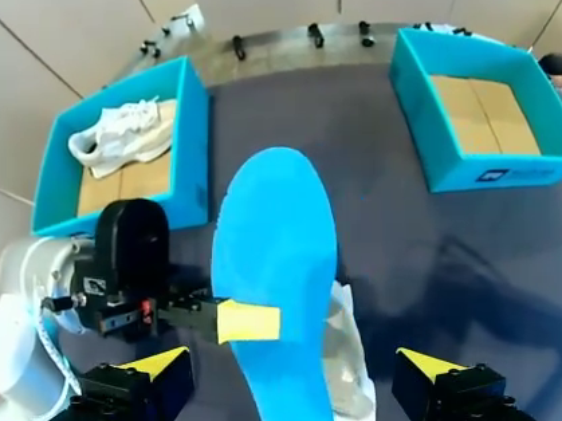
**farther from camera: the spot at 344,229 or the insole at 275,270? Tell me briefly.**
Looks like the spot at 344,229.

**Compute the depth of the spot at 217,357 in camera coordinates. (Unit: m) Tell me briefly.**
0.431 meters from the camera.

**Distance between the spot at 217,357 and the insole at 275,270 please
(Unit: m) Answer in a sentence.**
I get 0.341 meters.

**Find the distance between the spot at 393,246 and the camera. (Unit: m) Answer in a sentence.**
It's about 0.450 meters away.

**What depth does the camera see the spot at 352,138 at (m)? Answer in a sentence.**
It's 0.521 meters away.

**What's the depth of the spot at 181,204 in this frame (m)? Answer in a sentence.**
The depth is 0.409 meters.

**Measure the spot at 393,246 to the spot at 344,229, straight line. (Unit: m) Tell me briefly.**
About 0.090 meters, straight-line.

